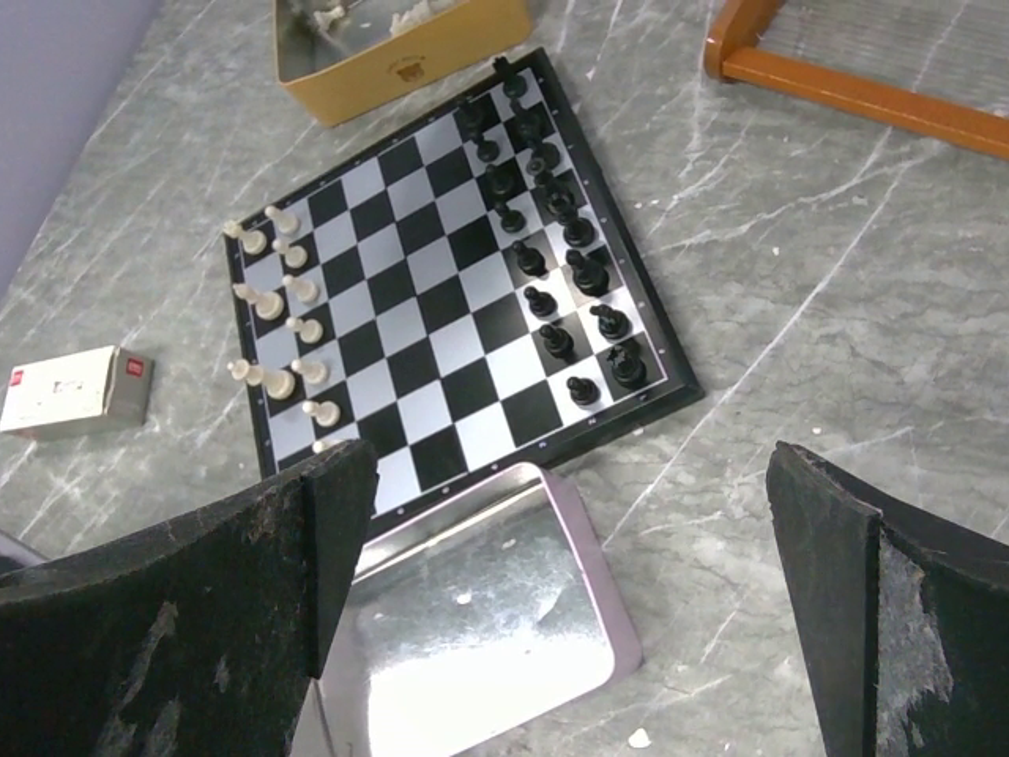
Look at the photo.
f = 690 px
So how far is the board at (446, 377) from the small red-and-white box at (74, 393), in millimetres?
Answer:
Roughly 304 mm in a straight line.
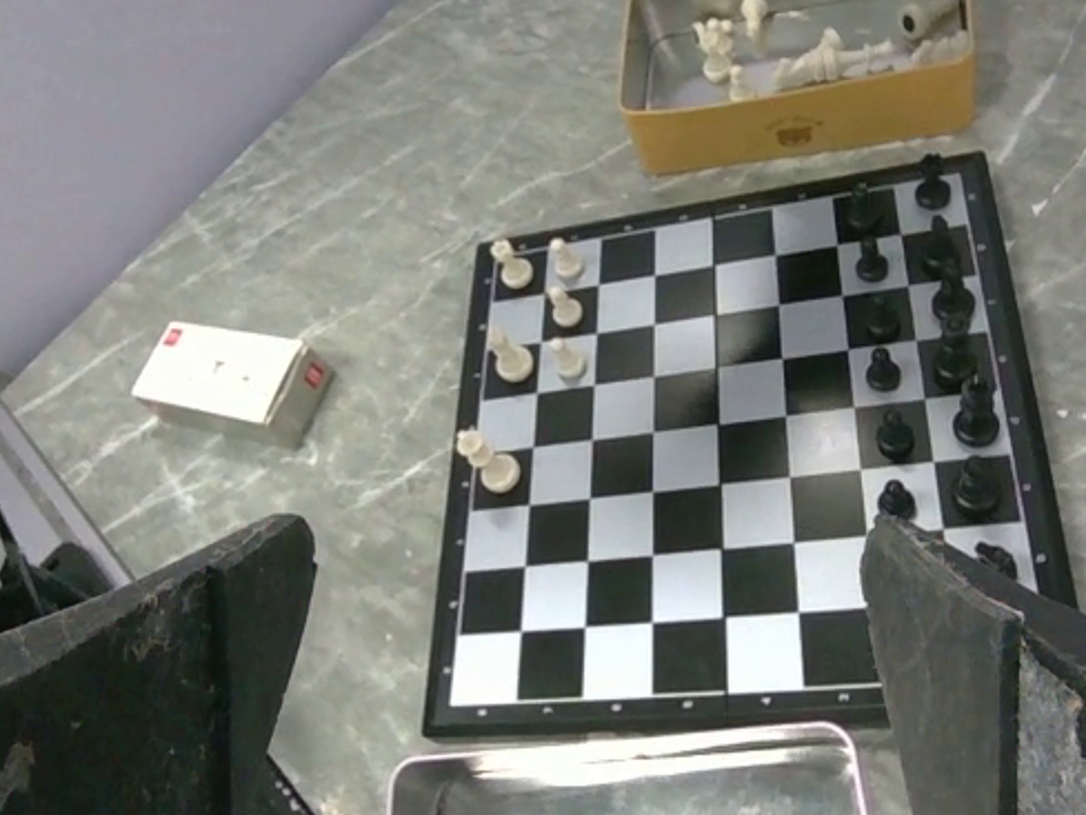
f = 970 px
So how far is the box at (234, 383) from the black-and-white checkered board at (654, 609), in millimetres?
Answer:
Roughly 286 mm in a straight line.
